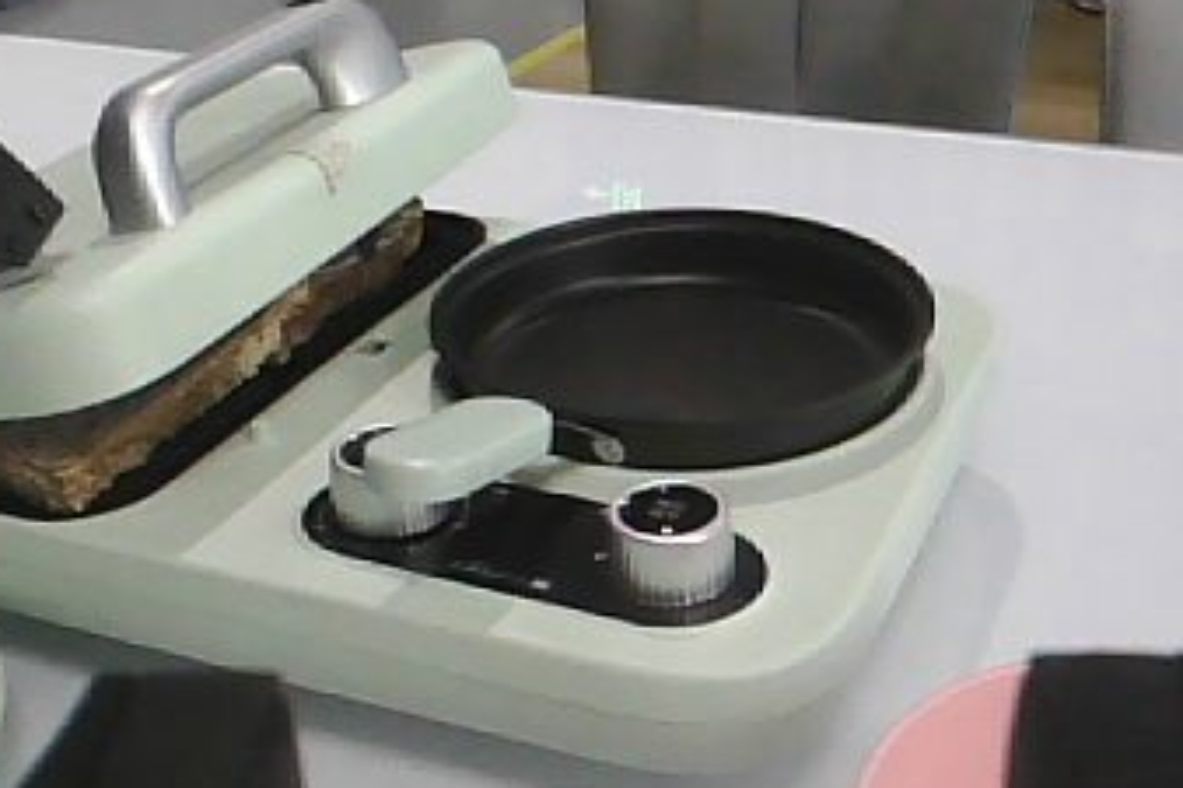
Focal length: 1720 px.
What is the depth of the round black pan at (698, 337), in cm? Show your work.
Real size ≈ 15.6 cm
Edges: (432, 339), (925, 339)
Size in pixels = 925 - 432 = 493 px
Depth = focal length · real size / size in pixels = 1720 · 15.6 / 493 = 54.4 cm
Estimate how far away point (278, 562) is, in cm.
46.1
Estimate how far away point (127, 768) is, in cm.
9.2
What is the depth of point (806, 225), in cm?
61.6
